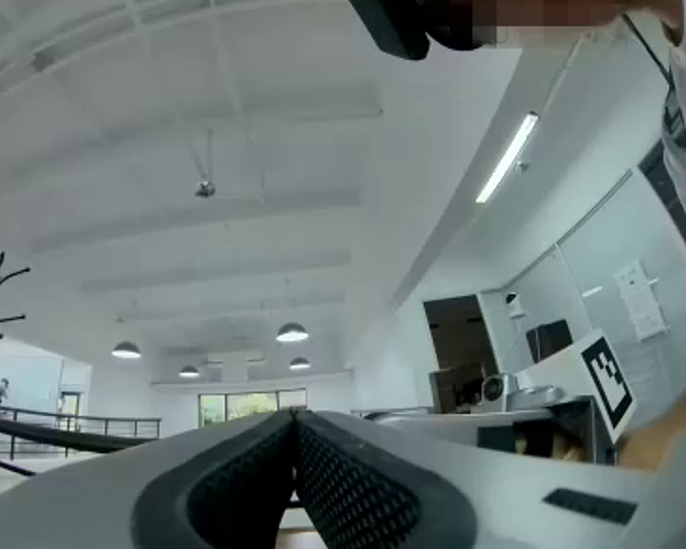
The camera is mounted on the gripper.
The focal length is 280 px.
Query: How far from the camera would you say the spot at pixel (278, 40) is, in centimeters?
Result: The depth is 212.5 cm.
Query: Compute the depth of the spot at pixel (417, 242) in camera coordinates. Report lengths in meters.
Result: 2.866 m.
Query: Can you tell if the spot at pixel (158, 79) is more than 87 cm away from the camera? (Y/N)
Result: Y
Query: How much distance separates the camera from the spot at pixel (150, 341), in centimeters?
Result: Approximately 626.3 cm.
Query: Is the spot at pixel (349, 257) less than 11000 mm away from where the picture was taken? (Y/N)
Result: Y
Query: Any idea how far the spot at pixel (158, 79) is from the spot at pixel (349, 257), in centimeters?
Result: It's about 422.5 cm.
